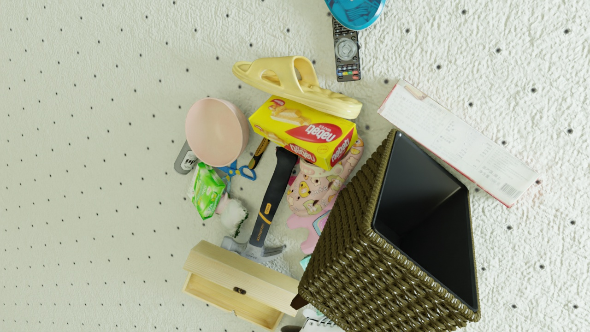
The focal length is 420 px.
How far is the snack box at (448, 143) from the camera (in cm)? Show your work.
Edges: (388, 93), (525, 191)
Real size parallel to the image plane ≈ 28.7 cm
Size in the image = sqrt((525 - 388)^2 + (191 - 93)^2) = 168 px
Depth = focal length * real size / size in the image = 420 * 28.7 / 168 = 71.8 cm
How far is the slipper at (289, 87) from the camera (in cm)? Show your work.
Edges: (234, 64), (362, 107)
Real size parallel to the image plane ≈ 25.6 cm
Size in the image = sqrt((362 - 234)^2 + (107 - 64)^2) = 135 px
Depth = focal length * real size / size in the image = 420 * 25.6 / 135 = 79.6 cm
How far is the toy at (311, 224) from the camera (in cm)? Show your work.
Edges: (337, 194), (311, 253)
Real size parallel to the image plane ≈ 13.3 cm
Size in the image = sqrt((337 - 311)^2 + (253 - 194)^2) = 64 px
Depth = focal length * real size / size in the image = 420 * 13.3 / 64 = 87.3 cm
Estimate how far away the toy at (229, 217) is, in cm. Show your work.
Edges: (242, 202), (226, 231)
Real size parallel to the image plane ≈ 7.9 cm
Size in the image = sqrt((242 - 226)^2 + (231 - 202)^2) = 33 px
Depth = focal length * real size / size in the image = 420 * 7.9 / 33 = 100.5 cm
